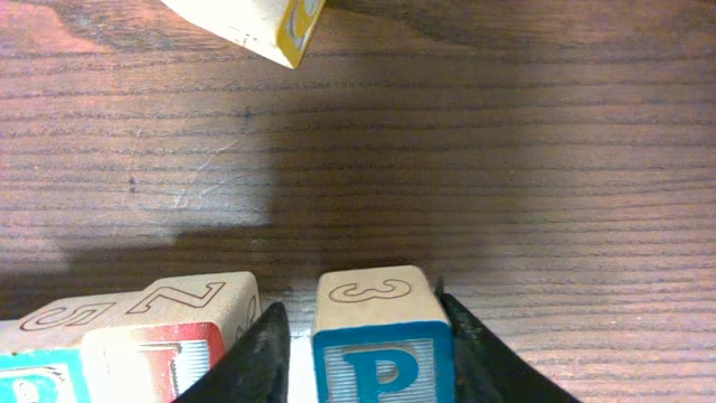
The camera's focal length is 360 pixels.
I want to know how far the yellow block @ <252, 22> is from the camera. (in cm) I'd say 6.8 cm.
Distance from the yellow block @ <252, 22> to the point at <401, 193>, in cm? roughly 5.7 cm
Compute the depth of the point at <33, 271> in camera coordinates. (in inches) 4.1 in, roughly.
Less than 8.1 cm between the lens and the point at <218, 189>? nope
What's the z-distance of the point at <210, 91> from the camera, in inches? 3.9 in or so.
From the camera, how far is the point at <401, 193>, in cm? Around 10.3 cm.
